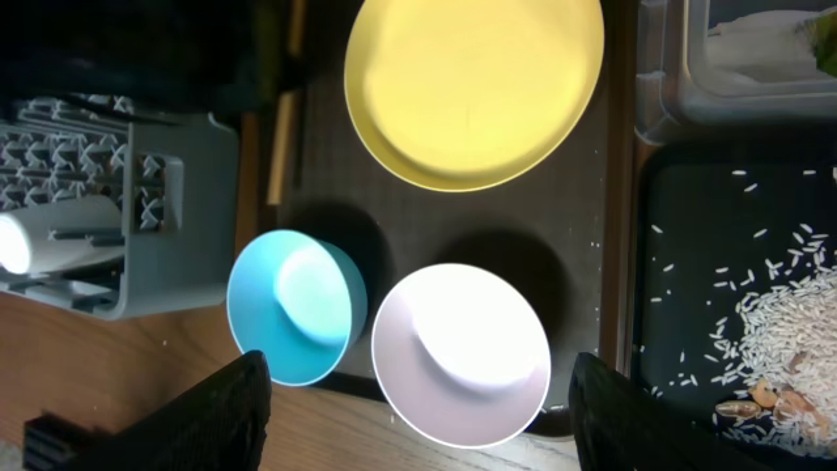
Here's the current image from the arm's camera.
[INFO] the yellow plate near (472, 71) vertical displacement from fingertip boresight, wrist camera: 2.0 inches up
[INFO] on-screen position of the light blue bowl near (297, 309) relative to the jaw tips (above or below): above
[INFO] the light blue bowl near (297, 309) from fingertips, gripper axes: 4.2 inches left, 5.8 inches down, 9.5 inches forward
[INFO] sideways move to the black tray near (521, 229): 2.9 inches right
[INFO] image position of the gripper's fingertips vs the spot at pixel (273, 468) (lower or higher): higher
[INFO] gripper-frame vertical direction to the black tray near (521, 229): down
